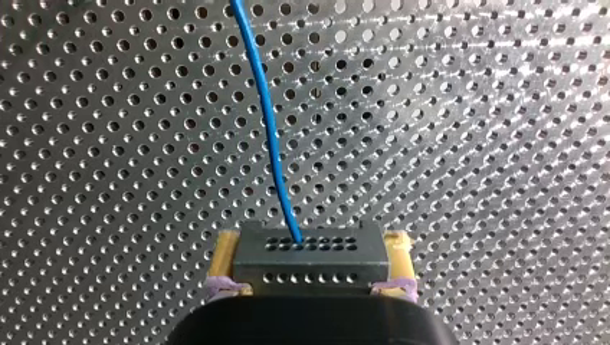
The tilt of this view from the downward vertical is 20°.
